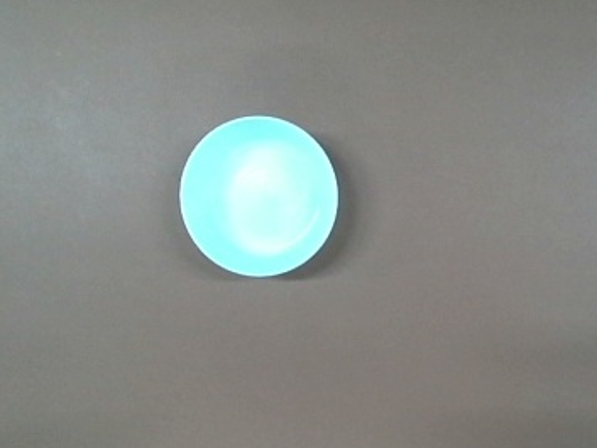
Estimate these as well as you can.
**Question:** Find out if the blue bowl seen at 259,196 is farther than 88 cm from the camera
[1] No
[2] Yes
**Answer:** 1

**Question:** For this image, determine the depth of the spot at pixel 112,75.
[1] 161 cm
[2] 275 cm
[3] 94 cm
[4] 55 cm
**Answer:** 4

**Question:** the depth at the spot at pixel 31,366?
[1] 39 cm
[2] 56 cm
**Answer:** 2

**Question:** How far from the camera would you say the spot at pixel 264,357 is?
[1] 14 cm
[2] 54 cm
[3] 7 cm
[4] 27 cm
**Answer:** 2

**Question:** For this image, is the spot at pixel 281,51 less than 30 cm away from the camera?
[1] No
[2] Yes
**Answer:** 1

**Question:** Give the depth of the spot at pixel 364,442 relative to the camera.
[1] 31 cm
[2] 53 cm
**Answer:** 2

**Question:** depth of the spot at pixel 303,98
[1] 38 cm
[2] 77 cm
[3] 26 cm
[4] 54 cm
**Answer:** 4

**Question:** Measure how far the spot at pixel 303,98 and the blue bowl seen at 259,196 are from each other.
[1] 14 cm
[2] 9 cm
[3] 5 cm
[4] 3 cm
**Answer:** 2

